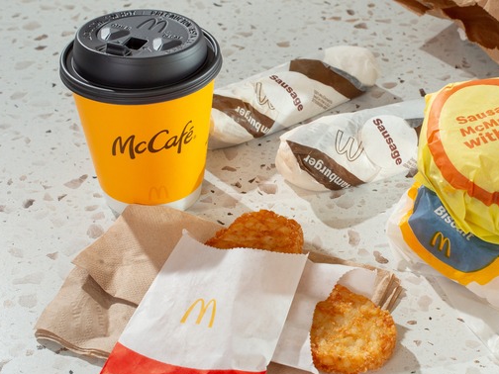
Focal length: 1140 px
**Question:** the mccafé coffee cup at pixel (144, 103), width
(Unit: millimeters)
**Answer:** 78 millimeters

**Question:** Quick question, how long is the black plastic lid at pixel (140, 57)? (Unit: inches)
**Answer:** 3.6 inches

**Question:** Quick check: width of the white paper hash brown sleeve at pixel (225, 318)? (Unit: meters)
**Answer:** 0.106 meters

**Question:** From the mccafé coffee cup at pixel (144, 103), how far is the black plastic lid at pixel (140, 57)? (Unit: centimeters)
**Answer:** 2.8 centimeters

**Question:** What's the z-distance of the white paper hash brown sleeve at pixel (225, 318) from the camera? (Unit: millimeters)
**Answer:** 639 millimeters

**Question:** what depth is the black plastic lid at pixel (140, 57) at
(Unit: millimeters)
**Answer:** 635 millimeters

